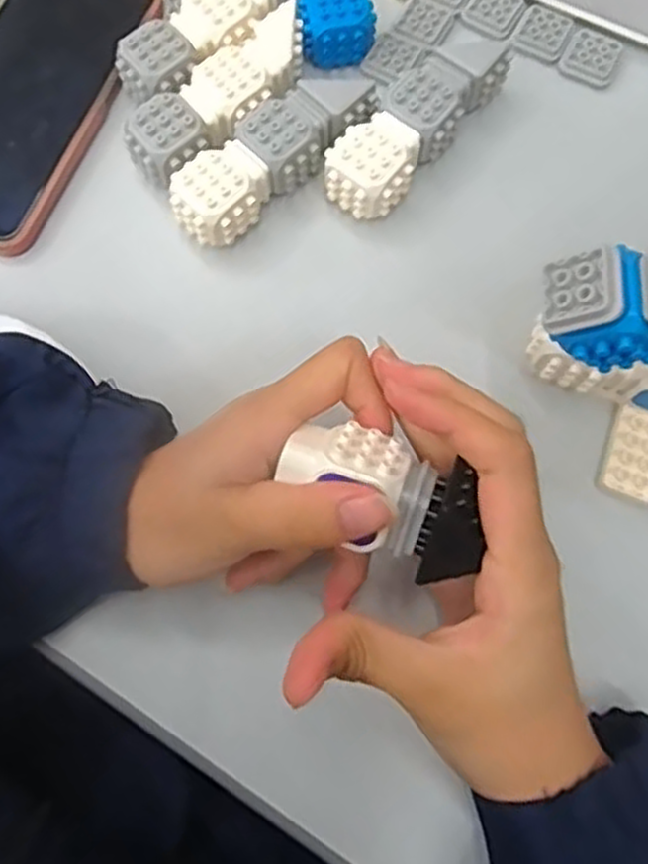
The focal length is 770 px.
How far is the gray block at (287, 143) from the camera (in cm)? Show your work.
Endpoints: (264, 102), (313, 176)
Physical size ≈ 4.3 cm
Size in the image = √((313 - 264)² + (176 - 102)²) = 89 px
Distance = focal length × physical size / size in the image = 770 × 4.3 / 89 = 37.2 cm
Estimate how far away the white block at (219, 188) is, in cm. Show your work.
Endpoints: (181, 229), (261, 160)
Physical size ≈ 4.9 cm
Size in the image = √((261 - 181)² + (229 - 160)²) = 106 px
Distance = focal length × physical size / size in the image = 770 × 4.9 / 106 = 35.6 cm
